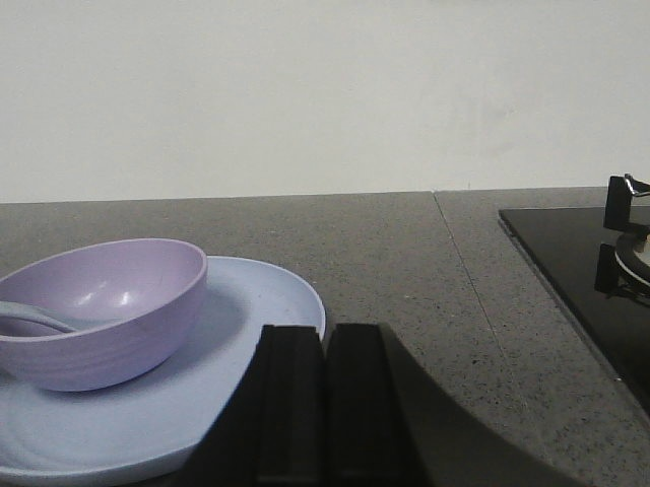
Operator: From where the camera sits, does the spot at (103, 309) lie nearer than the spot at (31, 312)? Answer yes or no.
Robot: No.
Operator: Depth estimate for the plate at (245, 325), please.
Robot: 34.6 cm.
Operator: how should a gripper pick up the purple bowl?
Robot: pinch its rim gently and keep it level
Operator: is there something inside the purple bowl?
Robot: yes, a pale utensil
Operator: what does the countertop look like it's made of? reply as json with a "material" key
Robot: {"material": "speckled stone or a stone-look laminate"}
